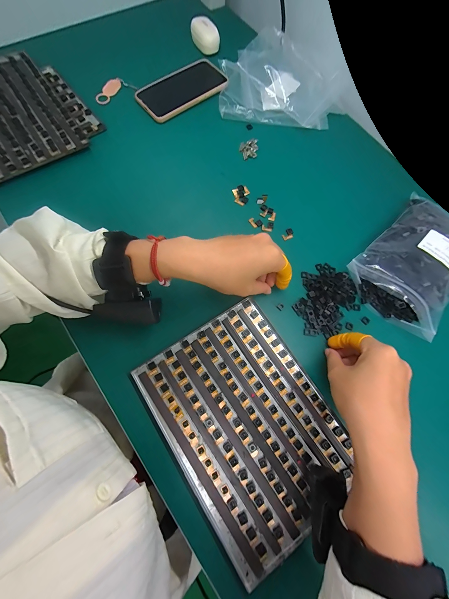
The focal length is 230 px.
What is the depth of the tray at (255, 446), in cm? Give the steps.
Edge pixels: (184, 337), (308, 534)
Actual size across the line of sight ≈ 27.7 cm
Size in pixels = √((308 - 184)² + (534 - 337)²) = 233 px
Depth = focal length × actual size / size in pixels = 230 × 27.7 / 233 = 27.3 cm
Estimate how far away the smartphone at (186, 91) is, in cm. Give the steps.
Edge pixels: (144, 109), (219, 69)
Actual size across the line of sight ≈ 15.2 cm
Size in pixels = √((219 - 144)² + (109 - 69)²) = 85 px
Depth = focal length × actual size / size in pixels = 230 × 15.2 / 85 = 41.1 cm
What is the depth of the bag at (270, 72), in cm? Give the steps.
Edge pixels: (219, 95), (336, 95)
Actual size across the line of sight ≈ 21.0 cm
Size in pixels = 336 - 219 = 117 px
Depth = focal length × actual size / size in pixels = 230 × 21.0 / 117 = 41.3 cm
